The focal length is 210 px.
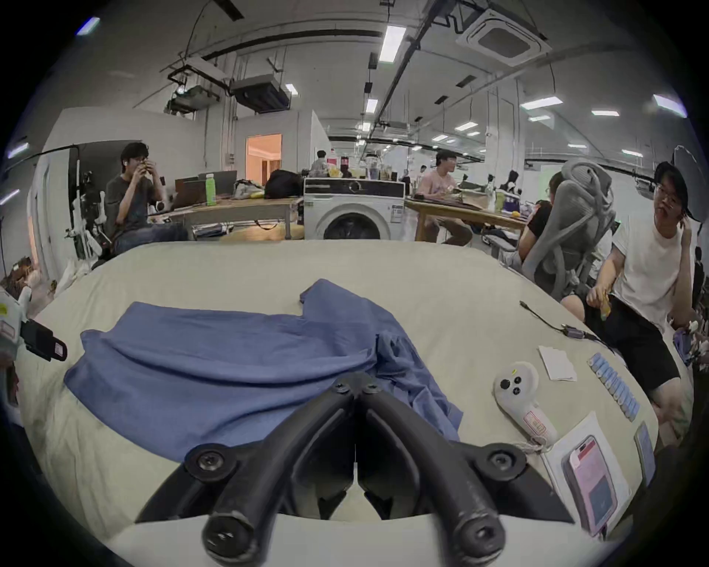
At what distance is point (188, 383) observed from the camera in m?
0.207

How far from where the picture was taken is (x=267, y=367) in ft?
0.819

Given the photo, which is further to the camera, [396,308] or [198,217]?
[198,217]

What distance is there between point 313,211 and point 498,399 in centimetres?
118.3

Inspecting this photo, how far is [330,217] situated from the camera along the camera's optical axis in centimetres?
118.2

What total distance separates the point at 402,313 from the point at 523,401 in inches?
10.69

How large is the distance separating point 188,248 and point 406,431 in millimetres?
1085

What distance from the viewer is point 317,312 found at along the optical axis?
0.335m

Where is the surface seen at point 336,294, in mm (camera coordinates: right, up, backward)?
(-31, -19, -360)

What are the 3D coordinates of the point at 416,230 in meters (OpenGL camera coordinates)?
(0.399, 0.343, -1.280)

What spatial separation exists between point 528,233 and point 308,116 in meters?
6.183

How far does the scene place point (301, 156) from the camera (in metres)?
5.089

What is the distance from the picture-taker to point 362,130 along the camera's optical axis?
630.0cm

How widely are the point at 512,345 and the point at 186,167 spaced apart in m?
6.465

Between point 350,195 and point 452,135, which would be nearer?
point 350,195

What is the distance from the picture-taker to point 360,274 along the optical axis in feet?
1.880

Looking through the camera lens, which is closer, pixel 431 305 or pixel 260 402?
pixel 260 402

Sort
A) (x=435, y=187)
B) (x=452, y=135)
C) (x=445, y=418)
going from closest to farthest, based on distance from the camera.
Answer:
(x=445, y=418)
(x=435, y=187)
(x=452, y=135)

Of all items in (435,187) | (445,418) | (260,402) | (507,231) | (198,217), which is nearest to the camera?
(445,418)

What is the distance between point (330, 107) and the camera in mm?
5621

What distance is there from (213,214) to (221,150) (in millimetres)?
5352

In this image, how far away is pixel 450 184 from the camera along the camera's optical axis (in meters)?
1.909

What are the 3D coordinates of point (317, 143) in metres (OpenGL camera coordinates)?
(-1.149, 4.390, -5.565)
